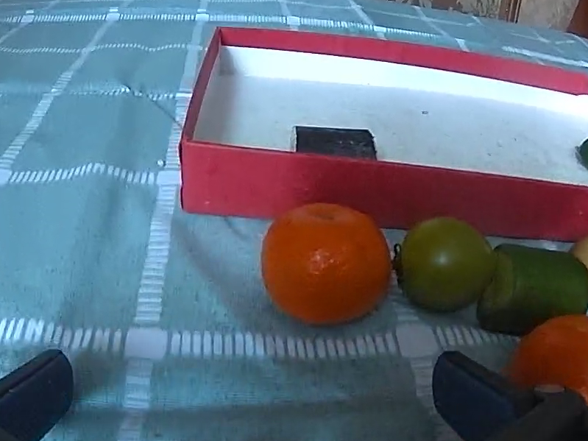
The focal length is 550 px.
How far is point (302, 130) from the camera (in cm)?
23.1
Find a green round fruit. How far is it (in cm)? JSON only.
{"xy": [445, 262], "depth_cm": 18.0}
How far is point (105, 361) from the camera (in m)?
0.164
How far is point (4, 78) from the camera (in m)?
0.362
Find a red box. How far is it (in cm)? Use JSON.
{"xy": [482, 146], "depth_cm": 31.7}
